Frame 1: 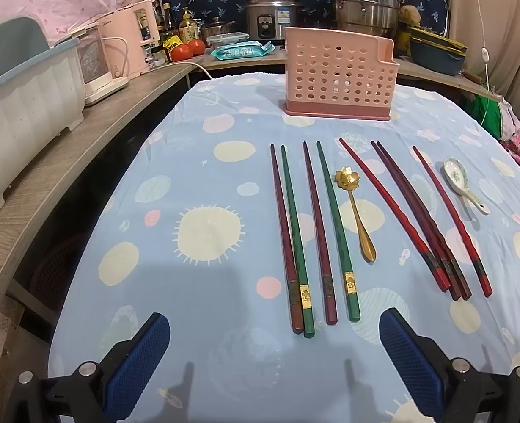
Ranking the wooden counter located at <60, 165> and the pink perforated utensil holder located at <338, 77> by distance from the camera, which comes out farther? pink perforated utensil holder
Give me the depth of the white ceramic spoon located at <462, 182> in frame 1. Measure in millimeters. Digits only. 267
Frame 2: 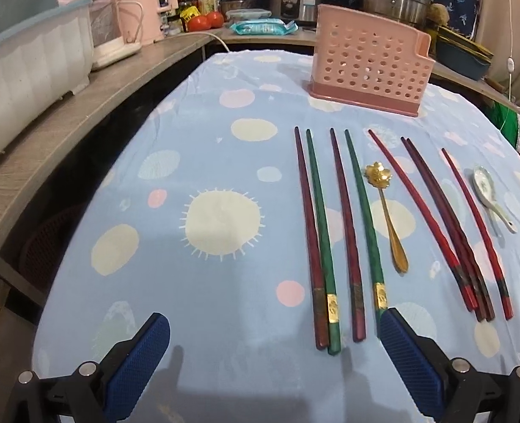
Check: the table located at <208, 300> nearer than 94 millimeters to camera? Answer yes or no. No.
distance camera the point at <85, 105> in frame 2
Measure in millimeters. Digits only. 297
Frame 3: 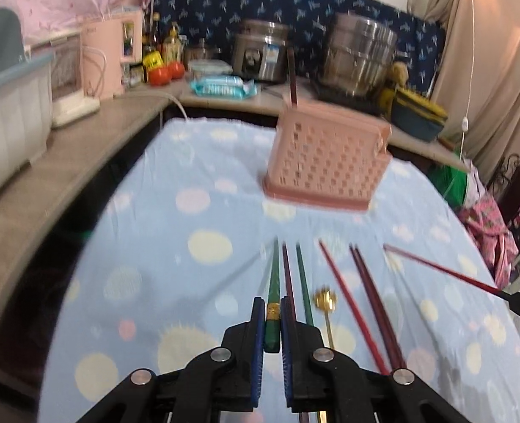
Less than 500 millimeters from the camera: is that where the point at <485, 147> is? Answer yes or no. No.
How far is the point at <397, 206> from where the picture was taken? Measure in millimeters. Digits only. 459
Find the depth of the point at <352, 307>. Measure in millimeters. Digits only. 269
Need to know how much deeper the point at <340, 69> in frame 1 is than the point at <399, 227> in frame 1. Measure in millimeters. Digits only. 117
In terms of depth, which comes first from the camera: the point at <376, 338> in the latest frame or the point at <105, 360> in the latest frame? point at <105, 360> in the latest frame
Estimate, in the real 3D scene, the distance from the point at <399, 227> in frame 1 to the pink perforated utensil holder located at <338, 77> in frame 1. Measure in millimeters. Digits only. 257
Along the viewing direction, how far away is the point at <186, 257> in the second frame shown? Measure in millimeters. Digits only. 184
